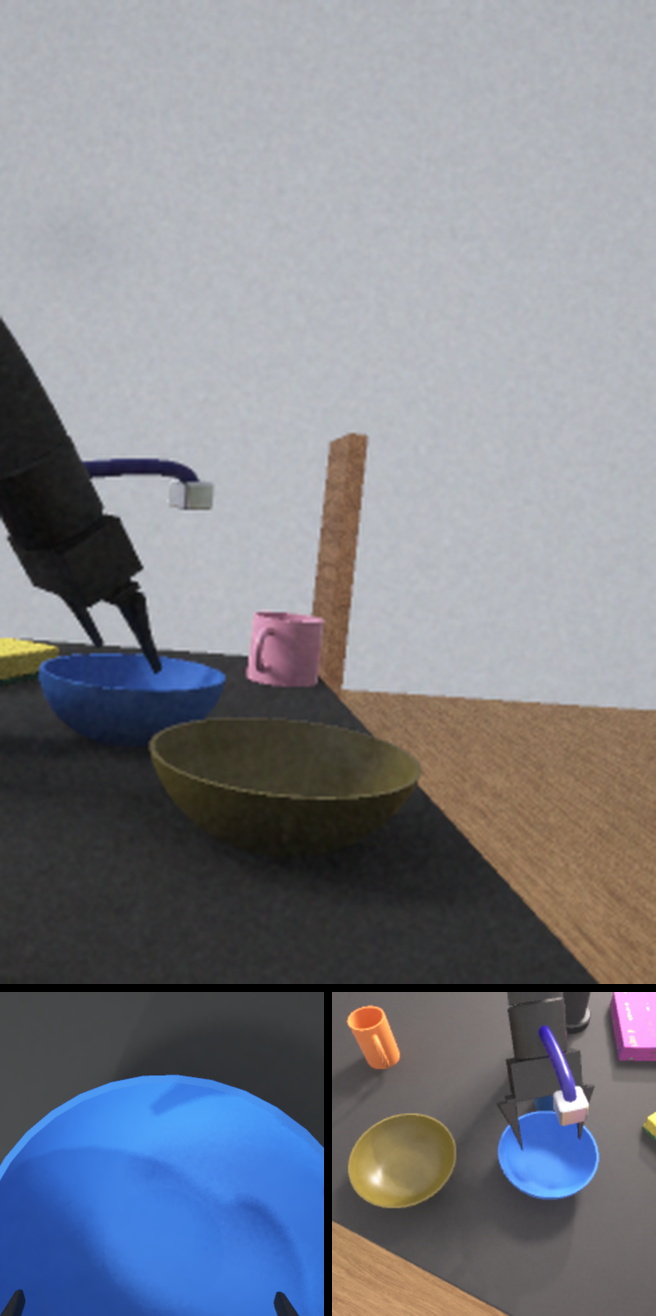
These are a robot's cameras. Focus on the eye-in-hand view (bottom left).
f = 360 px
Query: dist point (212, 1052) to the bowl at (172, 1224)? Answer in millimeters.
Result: Looks like 93 mm.
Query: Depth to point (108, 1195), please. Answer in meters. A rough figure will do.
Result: About 0.18 m from the camera.
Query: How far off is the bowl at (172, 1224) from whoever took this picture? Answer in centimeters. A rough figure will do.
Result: Estimated at 18 cm.
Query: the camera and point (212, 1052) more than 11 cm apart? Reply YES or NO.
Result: YES
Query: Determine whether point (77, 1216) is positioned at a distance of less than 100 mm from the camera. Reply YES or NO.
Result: NO
